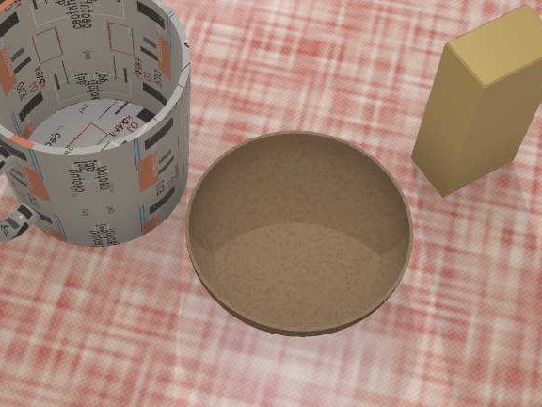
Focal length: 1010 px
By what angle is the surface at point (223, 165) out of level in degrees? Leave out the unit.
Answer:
80
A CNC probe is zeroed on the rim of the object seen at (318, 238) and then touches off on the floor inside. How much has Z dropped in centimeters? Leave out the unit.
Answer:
2.2
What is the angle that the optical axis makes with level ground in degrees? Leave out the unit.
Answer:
60
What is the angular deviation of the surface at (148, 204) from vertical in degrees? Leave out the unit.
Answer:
3
